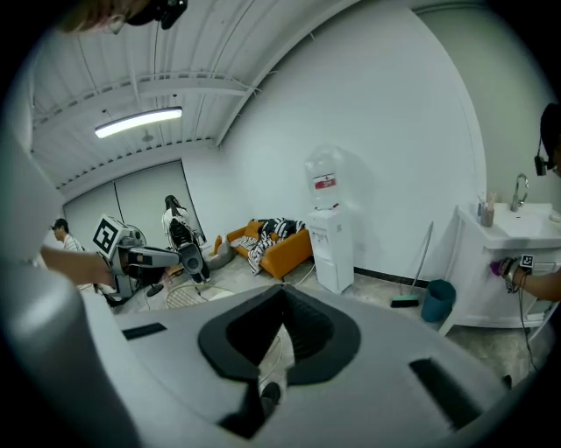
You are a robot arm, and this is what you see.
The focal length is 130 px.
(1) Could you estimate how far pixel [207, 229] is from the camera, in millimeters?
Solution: 3095 millimeters.
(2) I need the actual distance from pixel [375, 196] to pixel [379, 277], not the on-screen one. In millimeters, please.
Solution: 896 millimeters.
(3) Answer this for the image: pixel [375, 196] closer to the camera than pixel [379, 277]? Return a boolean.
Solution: True
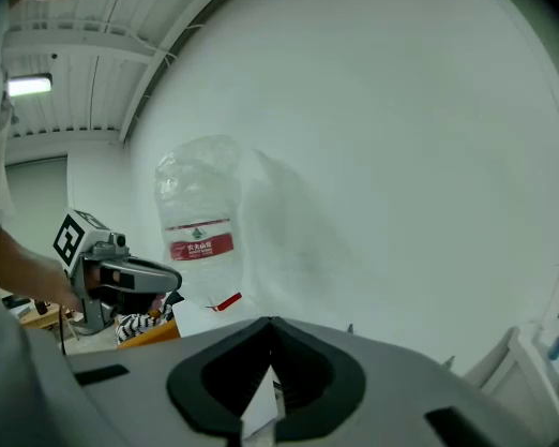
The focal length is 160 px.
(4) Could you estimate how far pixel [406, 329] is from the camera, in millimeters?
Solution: 394 millimeters.
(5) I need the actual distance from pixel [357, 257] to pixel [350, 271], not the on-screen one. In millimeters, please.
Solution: 52 millimeters.
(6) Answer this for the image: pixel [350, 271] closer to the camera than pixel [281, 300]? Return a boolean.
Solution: True
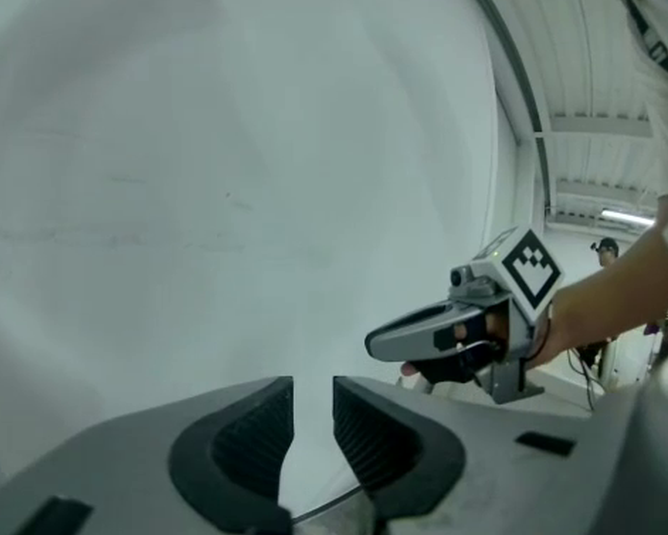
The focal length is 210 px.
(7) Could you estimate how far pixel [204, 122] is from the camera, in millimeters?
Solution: 185 millimeters.
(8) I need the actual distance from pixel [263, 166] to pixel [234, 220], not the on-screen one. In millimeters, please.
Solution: 75 millimeters.
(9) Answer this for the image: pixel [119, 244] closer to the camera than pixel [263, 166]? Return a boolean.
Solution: True
